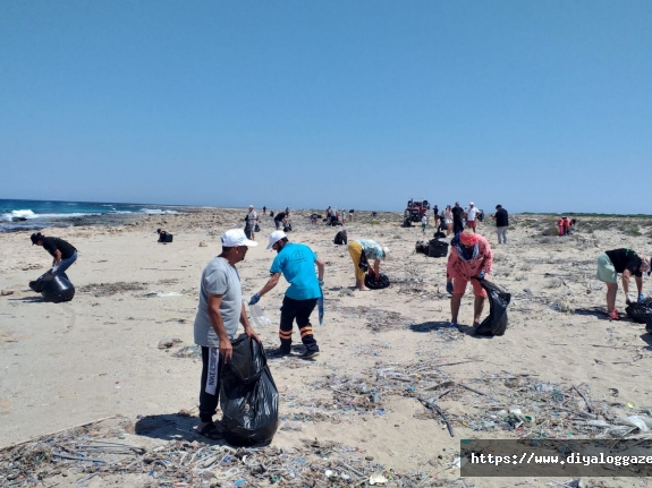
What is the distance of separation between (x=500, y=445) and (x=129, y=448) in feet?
9.59

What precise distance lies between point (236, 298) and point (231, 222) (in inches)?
1338

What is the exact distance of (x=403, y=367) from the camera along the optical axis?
5.71 metres

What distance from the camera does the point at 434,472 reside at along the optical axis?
3553mm

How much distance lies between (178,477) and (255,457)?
1.81 feet

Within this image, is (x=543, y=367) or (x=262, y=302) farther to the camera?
(x=262, y=302)

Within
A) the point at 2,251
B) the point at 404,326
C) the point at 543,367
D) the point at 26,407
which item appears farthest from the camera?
the point at 2,251

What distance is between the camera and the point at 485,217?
151 ft

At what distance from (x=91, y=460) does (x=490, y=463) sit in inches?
117

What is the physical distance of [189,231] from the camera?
1154 inches

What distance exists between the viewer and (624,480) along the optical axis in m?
3.39

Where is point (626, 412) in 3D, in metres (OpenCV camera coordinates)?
(2.81, 1.58, 4.41)

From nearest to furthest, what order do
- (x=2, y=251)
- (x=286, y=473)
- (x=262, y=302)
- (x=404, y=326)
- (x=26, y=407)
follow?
1. (x=286, y=473)
2. (x=26, y=407)
3. (x=404, y=326)
4. (x=262, y=302)
5. (x=2, y=251)

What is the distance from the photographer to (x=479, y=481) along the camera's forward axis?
11.3ft

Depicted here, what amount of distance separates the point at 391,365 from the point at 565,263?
1004 centimetres

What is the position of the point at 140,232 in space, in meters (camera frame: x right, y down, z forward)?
(-10.70, -0.64, 28.07)

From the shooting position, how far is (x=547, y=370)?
18.1ft

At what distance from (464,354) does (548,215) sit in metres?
51.3

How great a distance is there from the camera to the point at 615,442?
152 inches

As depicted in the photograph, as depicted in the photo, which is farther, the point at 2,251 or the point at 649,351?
the point at 2,251

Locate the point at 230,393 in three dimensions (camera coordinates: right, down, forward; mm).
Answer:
(-746, 1176, 3799)

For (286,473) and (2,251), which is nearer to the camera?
(286,473)

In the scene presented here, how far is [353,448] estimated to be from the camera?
3.87 meters
